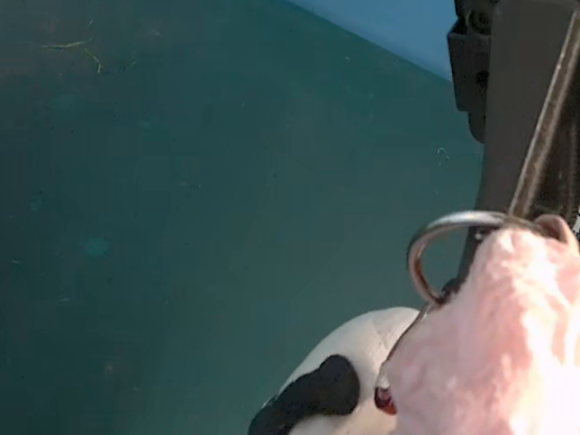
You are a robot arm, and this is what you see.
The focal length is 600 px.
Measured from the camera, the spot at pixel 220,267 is 0.462 metres away.
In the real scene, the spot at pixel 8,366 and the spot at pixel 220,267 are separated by 0.124 metres, point to point.
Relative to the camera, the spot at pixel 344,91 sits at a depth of 0.590 metres.
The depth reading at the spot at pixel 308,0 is 0.705 metres.
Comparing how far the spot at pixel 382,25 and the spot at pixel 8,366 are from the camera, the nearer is the spot at pixel 8,366.
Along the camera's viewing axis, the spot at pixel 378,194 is 0.535 metres out.
